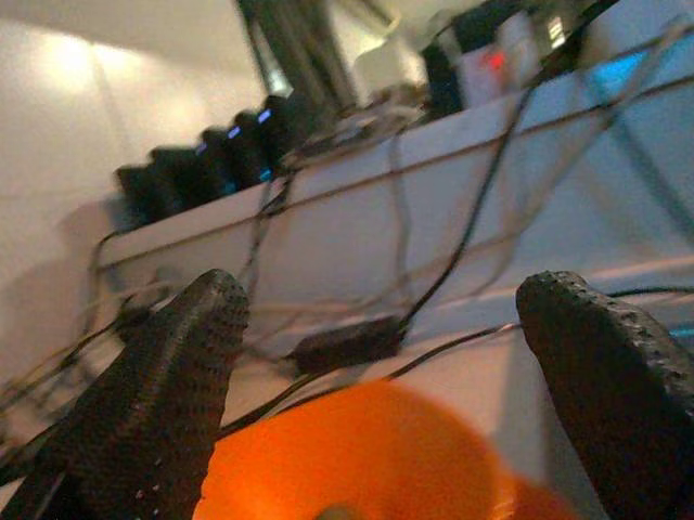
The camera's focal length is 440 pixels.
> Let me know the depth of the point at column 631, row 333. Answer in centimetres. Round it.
Estimated at 7 centimetres.
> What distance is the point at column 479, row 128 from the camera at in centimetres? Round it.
Depth: 43 centimetres.
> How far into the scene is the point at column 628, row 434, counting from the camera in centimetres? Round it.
It's 6 centimetres away.
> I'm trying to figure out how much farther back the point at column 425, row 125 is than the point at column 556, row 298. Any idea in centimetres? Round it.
Around 37 centimetres, I think.
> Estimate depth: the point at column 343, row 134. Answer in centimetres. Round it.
Looks like 46 centimetres.
